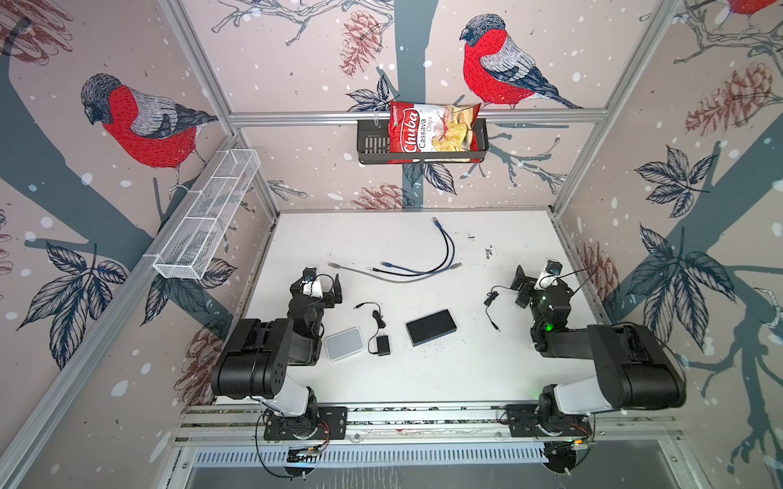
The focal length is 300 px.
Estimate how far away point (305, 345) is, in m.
0.66
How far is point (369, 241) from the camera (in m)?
1.14
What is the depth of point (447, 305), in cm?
96.5
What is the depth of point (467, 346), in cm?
87.8
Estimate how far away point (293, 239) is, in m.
1.15
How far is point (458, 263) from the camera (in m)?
1.07
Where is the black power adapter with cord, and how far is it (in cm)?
(382, 340), 86.6 cm
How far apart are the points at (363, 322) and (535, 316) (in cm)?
49.3
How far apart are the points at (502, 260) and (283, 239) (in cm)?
83.5
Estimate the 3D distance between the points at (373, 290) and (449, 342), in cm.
29.6
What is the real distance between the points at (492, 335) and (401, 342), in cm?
28.2
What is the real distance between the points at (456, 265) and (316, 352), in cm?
56.3
